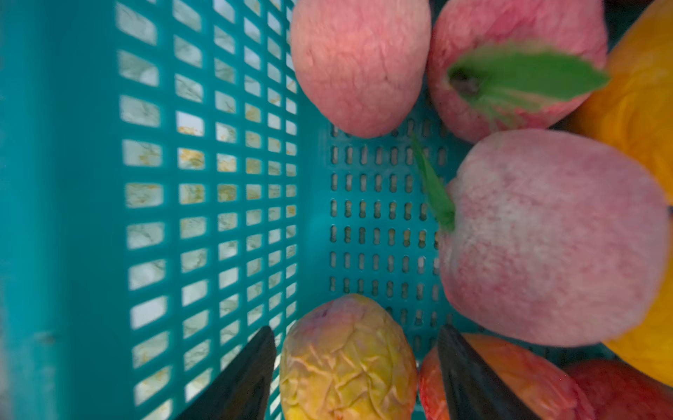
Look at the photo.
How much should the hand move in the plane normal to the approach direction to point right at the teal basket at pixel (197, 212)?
Adjust 5 centimeters to the left and 5 centimeters up.
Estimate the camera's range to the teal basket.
The depth is 8 centimeters.
